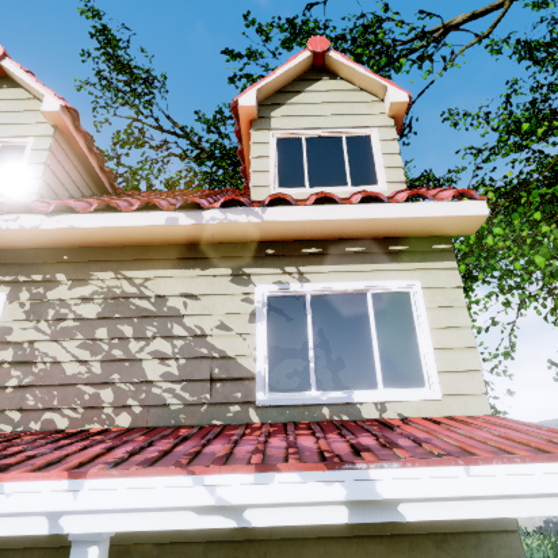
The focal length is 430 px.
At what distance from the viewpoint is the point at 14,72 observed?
6.41 meters

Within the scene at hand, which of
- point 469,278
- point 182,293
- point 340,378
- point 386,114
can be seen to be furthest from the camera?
point 469,278

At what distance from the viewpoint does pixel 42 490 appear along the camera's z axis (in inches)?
103

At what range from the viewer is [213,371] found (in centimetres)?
488

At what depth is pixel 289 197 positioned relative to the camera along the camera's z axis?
5.12 m

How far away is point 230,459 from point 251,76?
16.9 m

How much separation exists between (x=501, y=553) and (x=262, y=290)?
351 centimetres

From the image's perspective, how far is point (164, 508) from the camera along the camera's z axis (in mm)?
2617

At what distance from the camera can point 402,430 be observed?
3794mm

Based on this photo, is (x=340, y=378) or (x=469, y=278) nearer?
(x=340, y=378)

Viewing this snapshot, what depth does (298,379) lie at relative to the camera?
4891mm

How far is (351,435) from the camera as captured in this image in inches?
142

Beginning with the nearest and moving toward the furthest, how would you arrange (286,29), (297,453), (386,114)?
(297,453) → (386,114) → (286,29)

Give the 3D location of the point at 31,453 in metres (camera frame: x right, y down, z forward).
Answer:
(-1.89, 1.32, 3.43)

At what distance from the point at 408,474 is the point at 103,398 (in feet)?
11.3

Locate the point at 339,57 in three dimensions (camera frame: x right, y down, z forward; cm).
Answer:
(93, -340, 643)

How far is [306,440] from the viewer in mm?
3536

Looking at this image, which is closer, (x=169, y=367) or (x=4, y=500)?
(x=4, y=500)

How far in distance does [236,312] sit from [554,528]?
80.7 ft

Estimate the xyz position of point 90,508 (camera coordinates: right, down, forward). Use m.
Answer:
(-1.08, 1.30, 2.57)

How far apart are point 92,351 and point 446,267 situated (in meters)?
4.30

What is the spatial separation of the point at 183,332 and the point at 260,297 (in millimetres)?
981

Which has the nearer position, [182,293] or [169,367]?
[169,367]
